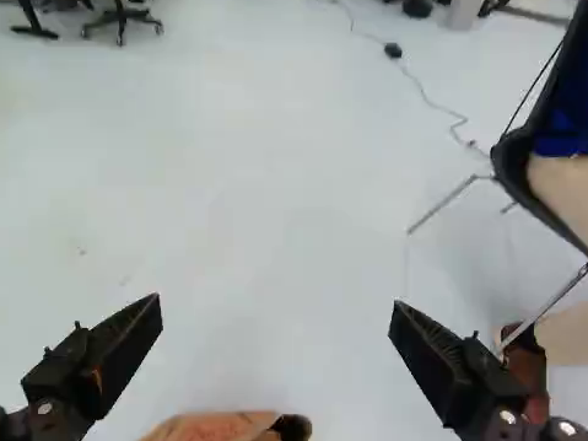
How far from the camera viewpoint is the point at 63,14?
2617 mm

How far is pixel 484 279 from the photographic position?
3.607 feet

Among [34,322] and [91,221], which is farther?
[91,221]

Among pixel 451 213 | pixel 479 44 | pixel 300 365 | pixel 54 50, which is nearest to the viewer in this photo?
pixel 300 365

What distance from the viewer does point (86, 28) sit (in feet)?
7.409

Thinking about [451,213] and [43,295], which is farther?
[451,213]

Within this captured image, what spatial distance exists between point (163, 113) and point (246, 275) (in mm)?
1167

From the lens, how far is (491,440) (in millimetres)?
95

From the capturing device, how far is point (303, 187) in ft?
4.408

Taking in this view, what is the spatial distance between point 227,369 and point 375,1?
385.0 centimetres

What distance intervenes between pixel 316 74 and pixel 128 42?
1.498 meters

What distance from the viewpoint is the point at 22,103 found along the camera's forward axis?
163.4cm

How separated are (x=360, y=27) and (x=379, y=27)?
0.179m

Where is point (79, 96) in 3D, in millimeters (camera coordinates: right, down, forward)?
(-1294, -747, 1719)

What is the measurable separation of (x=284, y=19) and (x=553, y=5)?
3.346 meters

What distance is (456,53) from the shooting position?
2.478m

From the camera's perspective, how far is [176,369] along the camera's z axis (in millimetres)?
798

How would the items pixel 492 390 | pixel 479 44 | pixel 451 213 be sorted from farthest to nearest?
1. pixel 479 44
2. pixel 451 213
3. pixel 492 390

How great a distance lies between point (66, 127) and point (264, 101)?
1096 millimetres

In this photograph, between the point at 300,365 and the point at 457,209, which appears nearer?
the point at 300,365

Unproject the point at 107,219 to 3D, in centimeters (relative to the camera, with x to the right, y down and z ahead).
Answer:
(-75.2, -0.6, 113.4)

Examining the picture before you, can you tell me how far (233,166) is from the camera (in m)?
1.402

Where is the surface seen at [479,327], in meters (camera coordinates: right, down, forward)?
(0.606, 0.351, 0.976)
